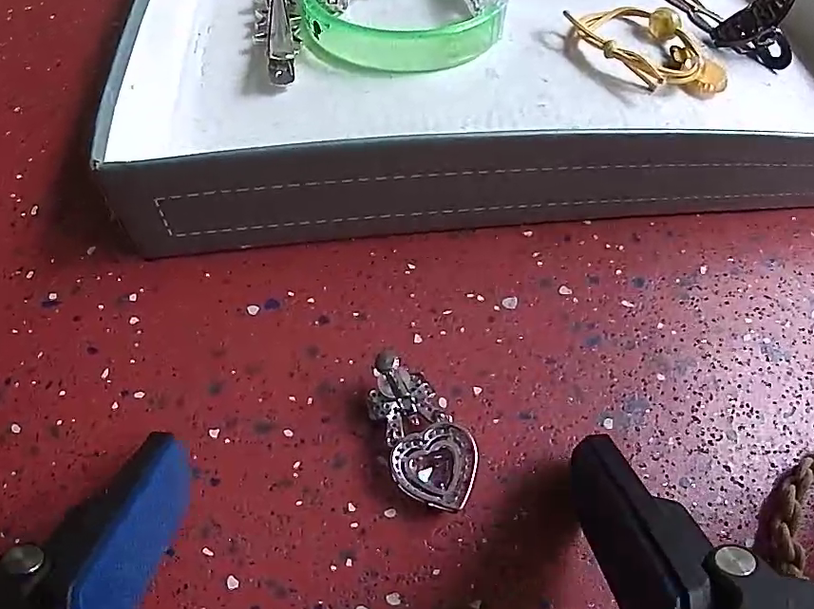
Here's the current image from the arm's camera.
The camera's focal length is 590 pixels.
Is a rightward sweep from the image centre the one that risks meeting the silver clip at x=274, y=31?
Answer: No.
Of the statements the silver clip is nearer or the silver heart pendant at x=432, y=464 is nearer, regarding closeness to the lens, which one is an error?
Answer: The silver clip is nearer.
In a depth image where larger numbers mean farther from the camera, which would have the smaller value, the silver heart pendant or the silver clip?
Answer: The silver heart pendant.
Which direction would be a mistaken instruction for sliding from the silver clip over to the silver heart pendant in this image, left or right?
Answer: Left.
